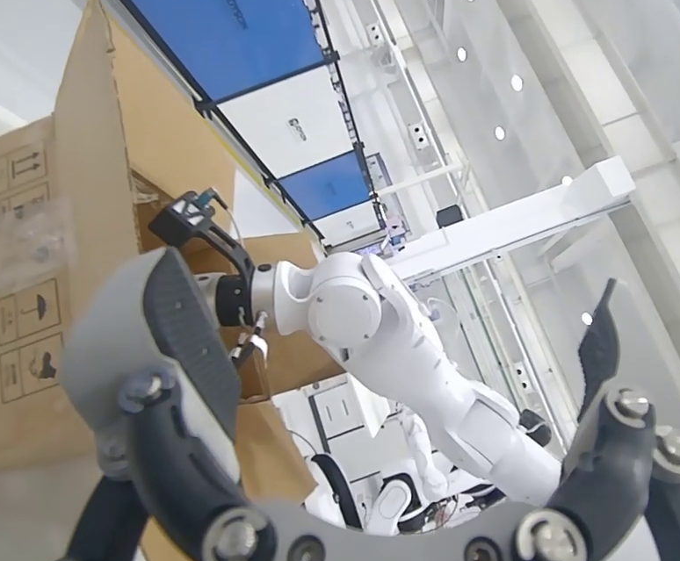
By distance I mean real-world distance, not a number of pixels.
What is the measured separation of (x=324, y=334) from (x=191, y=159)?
0.272m

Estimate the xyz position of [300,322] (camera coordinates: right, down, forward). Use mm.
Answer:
(-39, 43, 442)

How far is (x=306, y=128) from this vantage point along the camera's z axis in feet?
12.011

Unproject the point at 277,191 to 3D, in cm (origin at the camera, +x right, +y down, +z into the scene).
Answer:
(-64.9, -93.9, 449.4)

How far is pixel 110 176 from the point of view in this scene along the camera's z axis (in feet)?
0.796

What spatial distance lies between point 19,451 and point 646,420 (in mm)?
342

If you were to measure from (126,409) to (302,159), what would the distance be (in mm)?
4178

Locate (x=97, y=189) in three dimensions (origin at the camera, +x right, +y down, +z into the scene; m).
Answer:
(-0.140, -0.053, 0.255)

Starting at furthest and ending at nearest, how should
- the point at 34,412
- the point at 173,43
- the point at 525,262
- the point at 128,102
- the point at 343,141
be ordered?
the point at 525,262, the point at 343,141, the point at 173,43, the point at 128,102, the point at 34,412

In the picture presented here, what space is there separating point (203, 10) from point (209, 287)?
264.3cm

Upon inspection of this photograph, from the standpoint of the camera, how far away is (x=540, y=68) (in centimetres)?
506.4

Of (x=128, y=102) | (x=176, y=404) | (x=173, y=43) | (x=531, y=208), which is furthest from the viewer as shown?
(x=531, y=208)

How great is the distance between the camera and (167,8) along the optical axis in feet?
7.841

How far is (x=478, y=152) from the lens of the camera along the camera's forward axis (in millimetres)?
6672

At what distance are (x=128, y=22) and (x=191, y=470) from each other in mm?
2962

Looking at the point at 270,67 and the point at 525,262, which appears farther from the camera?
the point at 525,262

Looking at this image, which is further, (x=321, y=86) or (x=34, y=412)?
(x=321, y=86)

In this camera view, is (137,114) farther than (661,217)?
No

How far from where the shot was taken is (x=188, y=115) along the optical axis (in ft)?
1.684

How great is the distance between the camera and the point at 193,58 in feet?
9.025

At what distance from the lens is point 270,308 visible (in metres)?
0.443

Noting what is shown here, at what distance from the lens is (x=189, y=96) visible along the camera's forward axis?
3.022 m

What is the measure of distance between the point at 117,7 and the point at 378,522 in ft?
9.803
